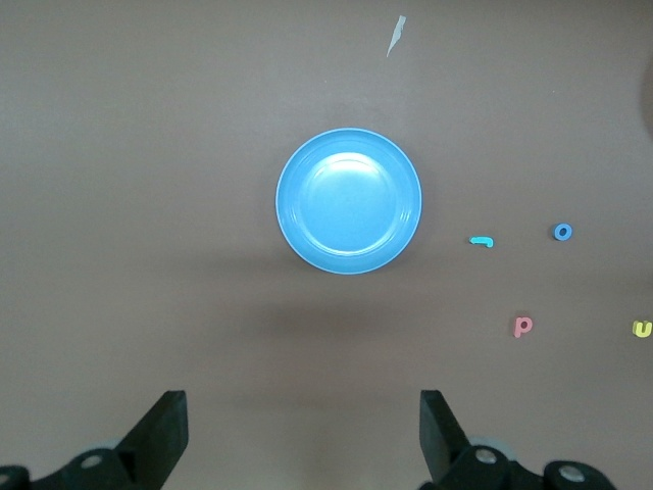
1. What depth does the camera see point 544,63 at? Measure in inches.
20.8 inches.
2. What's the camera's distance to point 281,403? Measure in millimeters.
611 millimeters.
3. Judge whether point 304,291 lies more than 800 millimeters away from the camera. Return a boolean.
False
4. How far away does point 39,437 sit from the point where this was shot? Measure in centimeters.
61.7 centimeters.
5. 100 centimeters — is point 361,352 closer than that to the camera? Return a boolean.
True
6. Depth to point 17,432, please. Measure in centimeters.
61.6 centimeters.
